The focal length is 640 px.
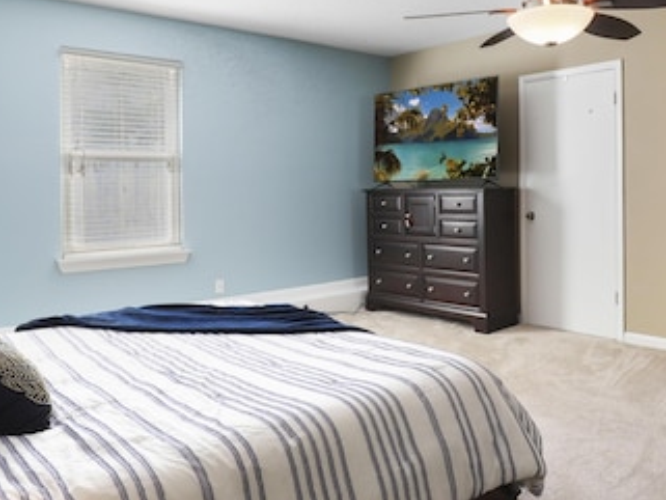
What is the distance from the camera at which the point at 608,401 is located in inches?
135

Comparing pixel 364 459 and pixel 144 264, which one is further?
pixel 144 264

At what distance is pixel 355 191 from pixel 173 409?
446 centimetres

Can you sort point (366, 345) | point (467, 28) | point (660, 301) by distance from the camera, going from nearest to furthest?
point (366, 345) → point (660, 301) → point (467, 28)

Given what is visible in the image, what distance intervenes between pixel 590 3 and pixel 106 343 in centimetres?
253

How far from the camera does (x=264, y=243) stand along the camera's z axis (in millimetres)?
5559

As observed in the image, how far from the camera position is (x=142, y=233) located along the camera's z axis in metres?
4.96

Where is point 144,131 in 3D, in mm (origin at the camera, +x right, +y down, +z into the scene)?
(-1397, -902, 4899)

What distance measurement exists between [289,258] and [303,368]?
11.6 feet

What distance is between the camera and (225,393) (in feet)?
6.52

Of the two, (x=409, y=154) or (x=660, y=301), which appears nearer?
(x=660, y=301)

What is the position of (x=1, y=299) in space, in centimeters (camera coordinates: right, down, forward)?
(-209, 29, 439)

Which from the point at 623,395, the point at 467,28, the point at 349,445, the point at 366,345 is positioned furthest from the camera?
the point at 467,28

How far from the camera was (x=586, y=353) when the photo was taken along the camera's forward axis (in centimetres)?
434

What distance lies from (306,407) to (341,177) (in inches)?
171

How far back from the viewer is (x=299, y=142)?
570 centimetres

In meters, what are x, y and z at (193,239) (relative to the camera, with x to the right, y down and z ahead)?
(-1.07, -0.10, 5.16)

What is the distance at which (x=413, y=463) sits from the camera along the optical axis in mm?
1917

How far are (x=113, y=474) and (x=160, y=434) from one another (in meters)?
0.20

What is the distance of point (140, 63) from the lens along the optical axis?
4787 mm

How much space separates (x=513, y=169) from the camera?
5.29 m

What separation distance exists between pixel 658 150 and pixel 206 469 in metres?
3.90
